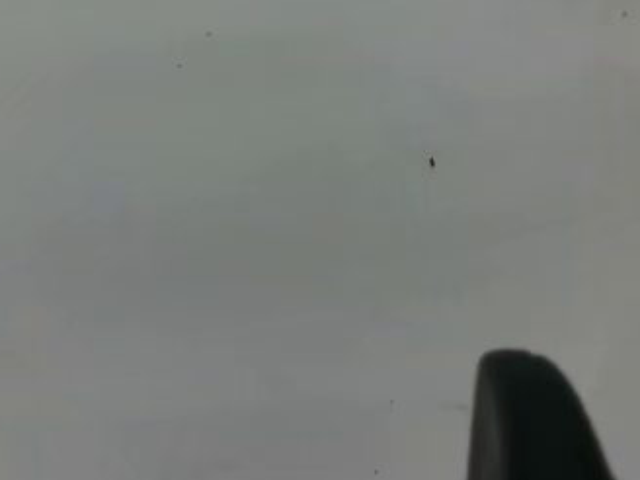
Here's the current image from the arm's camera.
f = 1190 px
Query: How far is the spot at (172, 79) from me, looking through this camera? Answer in a sentence.
Result: It's 45.2 centimeters away.
Query: Please tell me the depth of the spot at (377, 139) as seen from the camera. Tell me briefly.
Result: Roughly 43.3 centimeters from the viewpoint.
Query: please estimate depth for the spot at (258, 47)
Tell me briefly.
Result: 45.6 centimeters or so.
Query: Give me the depth of the spot at (592, 88). Answer in a sentence.
Result: It's roughly 43.8 centimeters from the lens.
